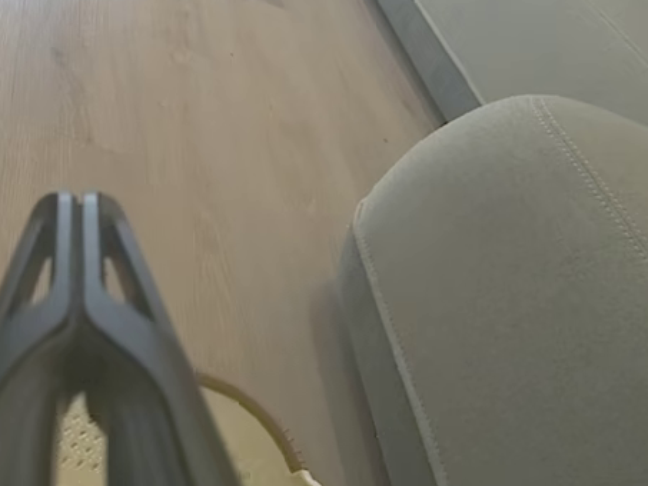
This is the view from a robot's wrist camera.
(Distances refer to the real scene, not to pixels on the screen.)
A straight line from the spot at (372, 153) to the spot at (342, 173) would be 111 mm long.
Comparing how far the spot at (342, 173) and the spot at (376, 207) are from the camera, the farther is the spot at (342, 173).
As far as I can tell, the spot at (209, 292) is 772 mm from the camera.
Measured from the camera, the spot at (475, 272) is 674 mm away.
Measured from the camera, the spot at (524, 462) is 595 mm away.
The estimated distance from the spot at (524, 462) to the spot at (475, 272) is 154 mm.
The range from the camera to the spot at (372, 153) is 1204 mm.
